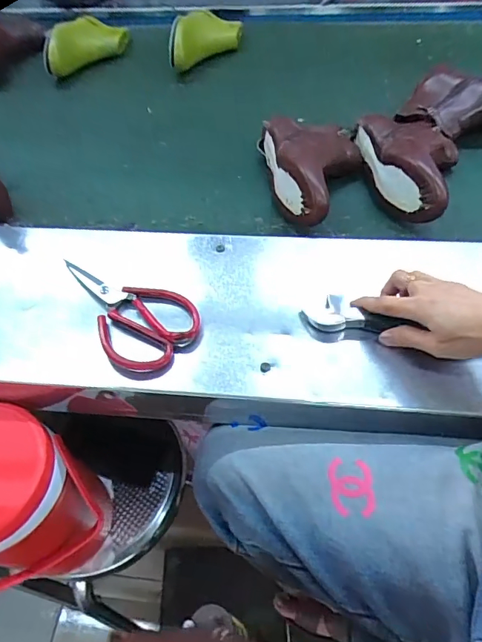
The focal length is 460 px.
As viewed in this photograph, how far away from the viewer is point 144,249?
0.571 meters

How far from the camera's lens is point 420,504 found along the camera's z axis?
39.7 cm

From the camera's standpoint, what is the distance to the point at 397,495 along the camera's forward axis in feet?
1.335

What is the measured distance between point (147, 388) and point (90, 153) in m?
0.495

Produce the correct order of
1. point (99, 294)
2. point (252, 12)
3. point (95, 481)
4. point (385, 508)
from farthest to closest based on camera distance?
1. point (252, 12)
2. point (95, 481)
3. point (99, 294)
4. point (385, 508)

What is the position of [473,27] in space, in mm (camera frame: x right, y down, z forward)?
(500, -633, 981)

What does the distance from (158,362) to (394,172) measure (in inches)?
15.64

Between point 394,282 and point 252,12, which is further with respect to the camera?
point 252,12

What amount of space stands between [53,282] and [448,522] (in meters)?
0.484

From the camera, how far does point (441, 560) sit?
374 mm

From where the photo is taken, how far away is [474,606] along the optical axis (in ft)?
1.142

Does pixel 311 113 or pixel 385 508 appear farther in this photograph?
pixel 311 113

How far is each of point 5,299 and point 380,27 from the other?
3.292 ft

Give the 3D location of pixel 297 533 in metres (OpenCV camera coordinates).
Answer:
(0.053, 0.197, 0.422)

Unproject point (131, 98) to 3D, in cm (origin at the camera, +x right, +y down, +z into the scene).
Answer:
(-20.5, -41.7, 85.5)

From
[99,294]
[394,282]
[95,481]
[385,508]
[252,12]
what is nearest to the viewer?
[385,508]

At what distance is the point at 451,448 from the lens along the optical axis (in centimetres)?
42.9

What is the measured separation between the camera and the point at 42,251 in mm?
581

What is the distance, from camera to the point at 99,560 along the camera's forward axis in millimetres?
615

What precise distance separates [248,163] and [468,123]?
0.348 m

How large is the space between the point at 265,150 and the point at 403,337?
0.397 meters

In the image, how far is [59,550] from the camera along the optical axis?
53.7 cm

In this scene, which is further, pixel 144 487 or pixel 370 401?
pixel 144 487
